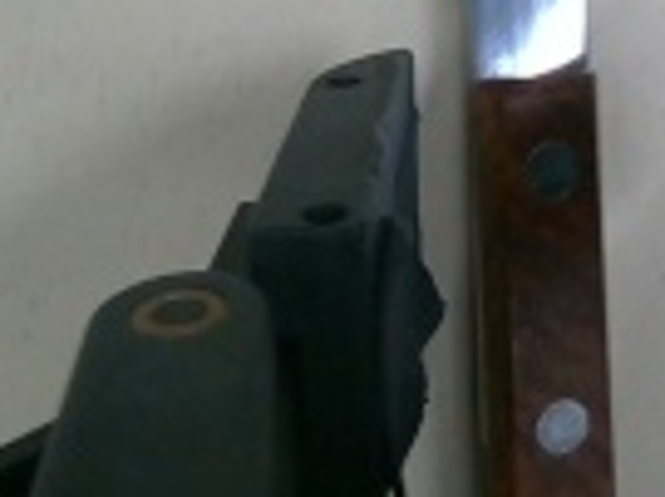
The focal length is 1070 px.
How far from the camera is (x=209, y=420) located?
0.07 metres

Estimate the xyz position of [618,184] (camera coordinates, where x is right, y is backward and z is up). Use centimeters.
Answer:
(3.3, -12.0, 0.7)

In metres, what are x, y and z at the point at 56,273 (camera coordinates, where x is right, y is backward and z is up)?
(-0.027, -0.112, -0.002)

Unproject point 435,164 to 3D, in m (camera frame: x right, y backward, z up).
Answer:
(0.011, -0.106, 0.008)

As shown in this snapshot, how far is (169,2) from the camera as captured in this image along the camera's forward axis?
10.9 cm

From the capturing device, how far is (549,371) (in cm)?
10.0

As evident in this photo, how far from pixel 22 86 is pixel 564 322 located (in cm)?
5.7

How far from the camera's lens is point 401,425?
0.274 ft

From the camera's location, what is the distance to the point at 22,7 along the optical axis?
107 millimetres

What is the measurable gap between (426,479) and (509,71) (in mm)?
48

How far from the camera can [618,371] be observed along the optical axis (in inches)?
4.90

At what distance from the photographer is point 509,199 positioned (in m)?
0.10

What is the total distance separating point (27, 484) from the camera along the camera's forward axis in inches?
2.89

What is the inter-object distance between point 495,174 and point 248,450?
1.79 inches

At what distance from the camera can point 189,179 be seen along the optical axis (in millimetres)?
113
